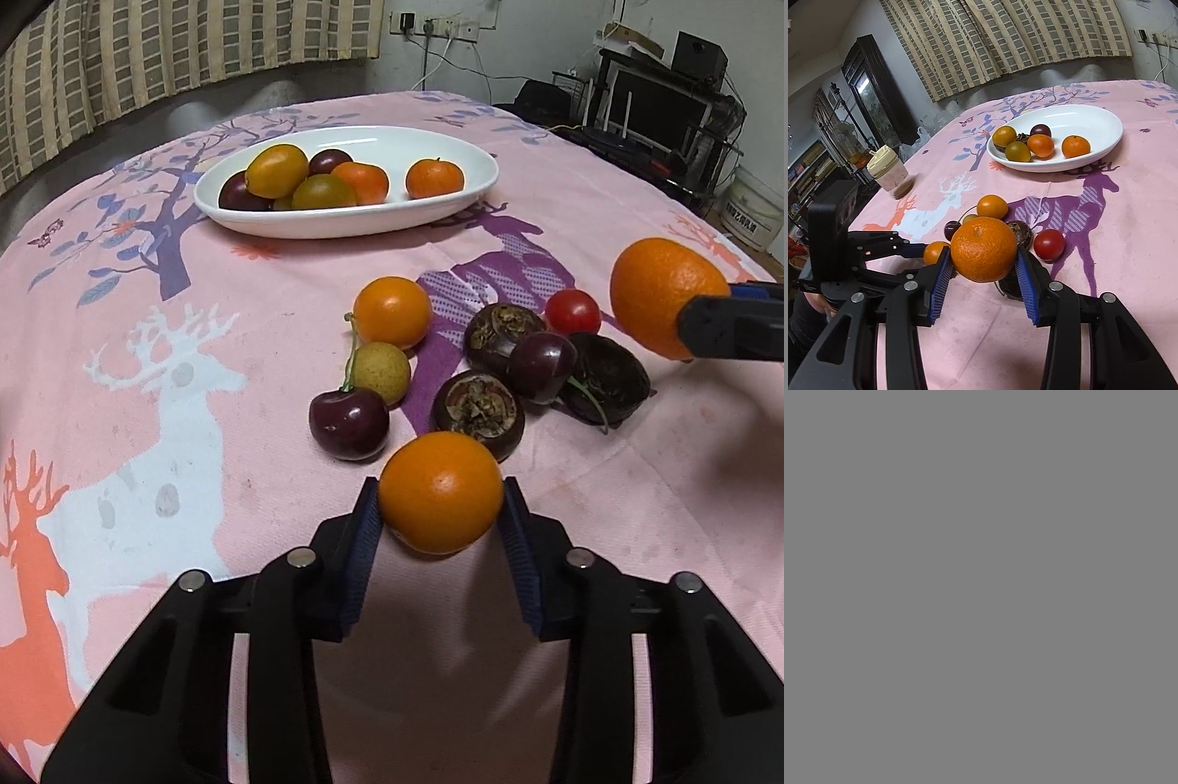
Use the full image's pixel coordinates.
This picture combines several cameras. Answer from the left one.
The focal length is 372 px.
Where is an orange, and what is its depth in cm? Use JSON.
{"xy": [441, 492], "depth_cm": 9.9}
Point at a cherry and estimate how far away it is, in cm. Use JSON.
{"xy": [348, 424], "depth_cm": 12.6}
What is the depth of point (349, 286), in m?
0.196
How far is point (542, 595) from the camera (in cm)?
6.9
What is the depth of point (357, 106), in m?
0.501
